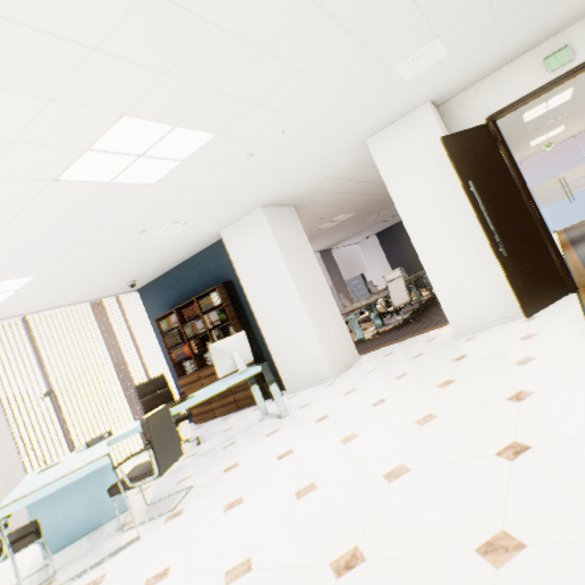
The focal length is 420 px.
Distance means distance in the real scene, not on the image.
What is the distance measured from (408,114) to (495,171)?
4.47 feet

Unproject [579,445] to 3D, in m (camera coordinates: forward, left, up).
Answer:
(2.07, -1.45, -0.77)

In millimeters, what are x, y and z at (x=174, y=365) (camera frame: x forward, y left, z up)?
(8608, 2221, -1363)

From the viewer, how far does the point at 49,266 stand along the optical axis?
572 centimetres

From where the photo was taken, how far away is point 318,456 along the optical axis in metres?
3.72

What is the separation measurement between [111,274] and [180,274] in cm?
155

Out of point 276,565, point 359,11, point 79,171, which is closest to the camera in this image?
point 276,565

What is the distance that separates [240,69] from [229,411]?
20.5ft

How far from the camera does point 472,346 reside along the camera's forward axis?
482 cm

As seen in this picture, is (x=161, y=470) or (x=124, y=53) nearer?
(x=124, y=53)

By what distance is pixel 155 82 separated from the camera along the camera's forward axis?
2872 millimetres

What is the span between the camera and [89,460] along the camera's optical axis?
3990 millimetres

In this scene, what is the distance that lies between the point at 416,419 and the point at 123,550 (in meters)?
2.60

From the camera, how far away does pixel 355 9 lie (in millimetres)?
2849

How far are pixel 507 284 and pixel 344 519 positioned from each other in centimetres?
379

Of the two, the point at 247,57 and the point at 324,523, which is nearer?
the point at 324,523

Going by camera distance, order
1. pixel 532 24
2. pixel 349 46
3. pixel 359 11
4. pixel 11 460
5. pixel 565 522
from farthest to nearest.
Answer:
pixel 11 460
pixel 532 24
pixel 349 46
pixel 359 11
pixel 565 522

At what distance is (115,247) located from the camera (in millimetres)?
6032

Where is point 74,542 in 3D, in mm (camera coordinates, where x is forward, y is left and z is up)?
(4676, 2128, -2451)

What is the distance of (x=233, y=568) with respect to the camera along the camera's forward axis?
2612 mm

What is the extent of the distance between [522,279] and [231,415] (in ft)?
17.6

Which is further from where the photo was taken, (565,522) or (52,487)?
(52,487)

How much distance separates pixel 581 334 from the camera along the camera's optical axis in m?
3.52
